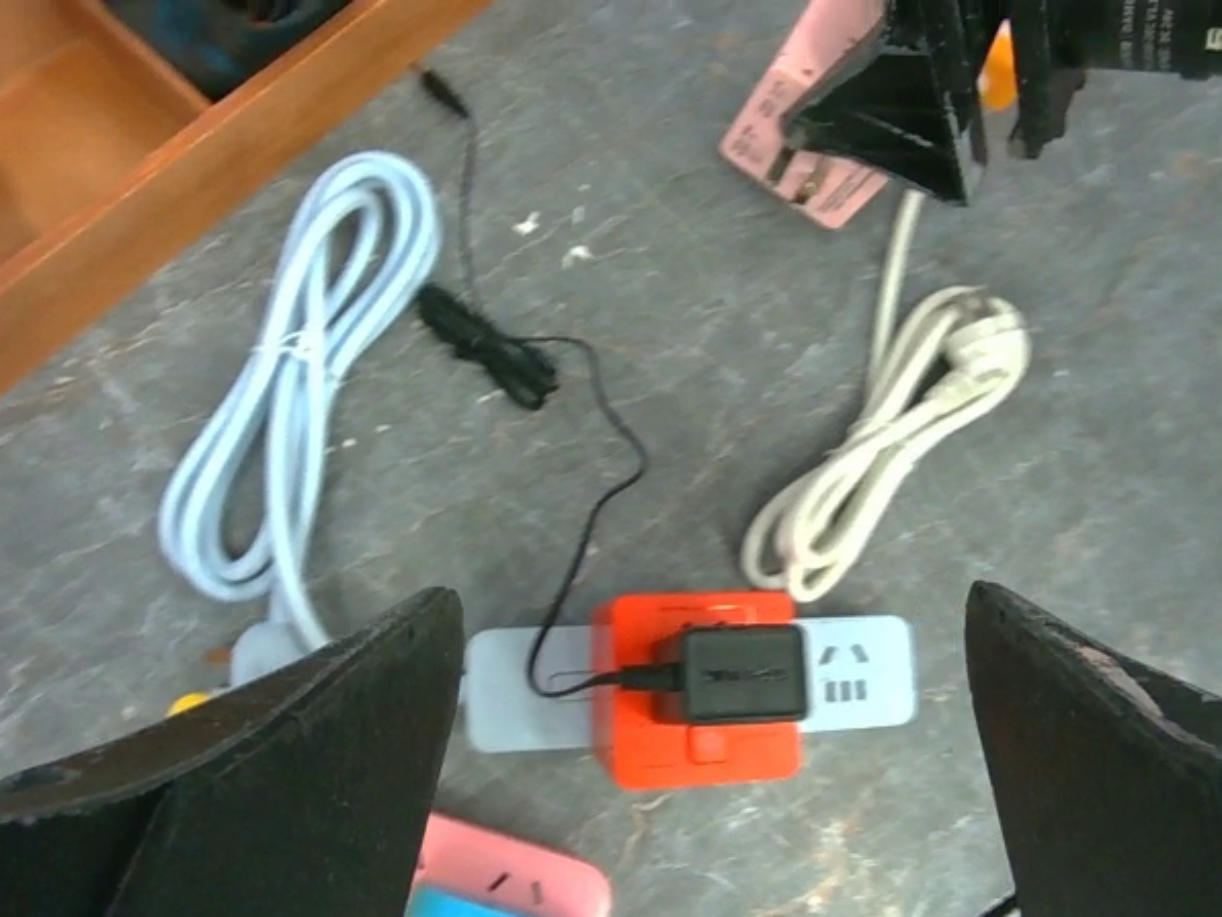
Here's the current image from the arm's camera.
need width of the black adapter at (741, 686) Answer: Just about 35mm.
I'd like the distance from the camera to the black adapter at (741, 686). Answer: That's 231mm.
